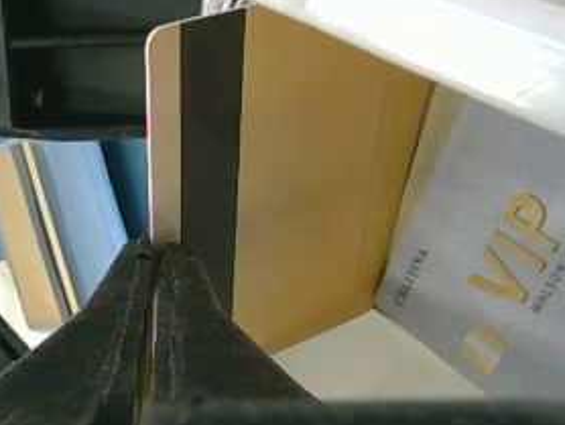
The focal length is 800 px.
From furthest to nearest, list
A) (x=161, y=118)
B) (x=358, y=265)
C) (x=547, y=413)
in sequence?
1. (x=358, y=265)
2. (x=161, y=118)
3. (x=547, y=413)

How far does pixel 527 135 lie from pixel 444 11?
90mm

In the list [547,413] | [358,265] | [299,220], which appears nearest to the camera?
[547,413]

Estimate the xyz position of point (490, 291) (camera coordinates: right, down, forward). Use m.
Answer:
(0.046, 0.017, 0.184)

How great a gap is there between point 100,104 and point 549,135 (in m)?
0.10

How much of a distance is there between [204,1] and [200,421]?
0.16m

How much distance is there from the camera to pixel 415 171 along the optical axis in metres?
0.19

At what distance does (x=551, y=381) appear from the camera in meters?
0.18

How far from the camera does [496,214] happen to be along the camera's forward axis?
0.584 ft

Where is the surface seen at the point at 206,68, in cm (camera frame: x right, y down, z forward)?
(-1.3, -2.4, 13.3)

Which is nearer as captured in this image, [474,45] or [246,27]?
[474,45]

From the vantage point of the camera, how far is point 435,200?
0.613 feet

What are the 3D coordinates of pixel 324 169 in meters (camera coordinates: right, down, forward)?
(0.008, -0.009, 0.169)

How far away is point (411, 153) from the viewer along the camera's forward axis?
0.19 meters

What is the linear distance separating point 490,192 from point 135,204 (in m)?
0.15

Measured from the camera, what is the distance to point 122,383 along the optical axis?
0.08 metres

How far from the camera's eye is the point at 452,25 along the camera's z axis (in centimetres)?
8.3

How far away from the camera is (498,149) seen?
6.80 inches

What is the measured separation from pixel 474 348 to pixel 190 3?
10.3 centimetres

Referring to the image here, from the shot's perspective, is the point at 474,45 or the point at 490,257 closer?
the point at 474,45

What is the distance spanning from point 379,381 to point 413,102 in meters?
0.06

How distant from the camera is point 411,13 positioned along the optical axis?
0.09 m
